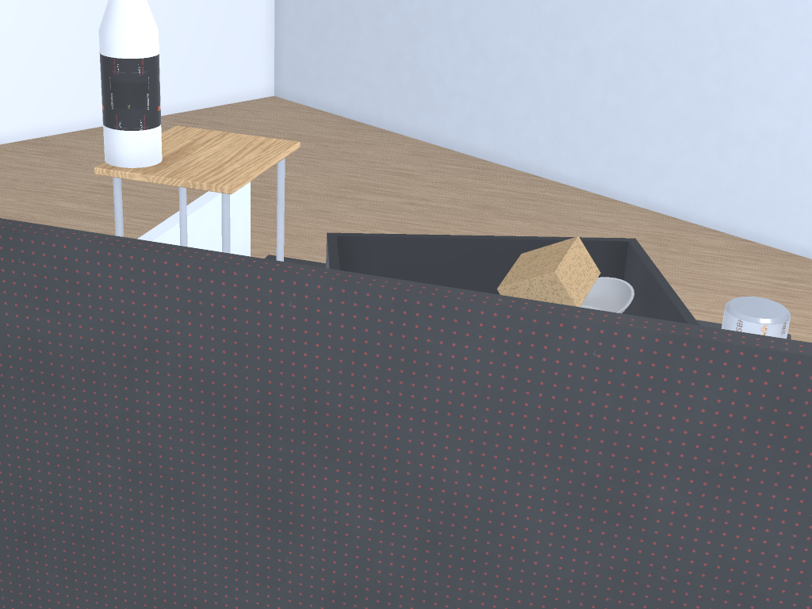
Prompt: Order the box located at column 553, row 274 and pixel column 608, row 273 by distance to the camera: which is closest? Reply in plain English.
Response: The box located at column 553, row 274 is in front.

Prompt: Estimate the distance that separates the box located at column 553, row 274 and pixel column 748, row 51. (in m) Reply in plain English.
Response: approx 2.79 meters

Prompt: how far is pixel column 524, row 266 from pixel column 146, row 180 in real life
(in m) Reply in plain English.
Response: approx 0.45 meters

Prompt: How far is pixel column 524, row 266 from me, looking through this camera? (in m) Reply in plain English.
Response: About 1.44 meters.

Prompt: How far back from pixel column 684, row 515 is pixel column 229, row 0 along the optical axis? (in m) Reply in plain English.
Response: Roughly 4.44 meters.

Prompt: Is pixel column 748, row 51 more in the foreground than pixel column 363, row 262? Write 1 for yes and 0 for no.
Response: 0

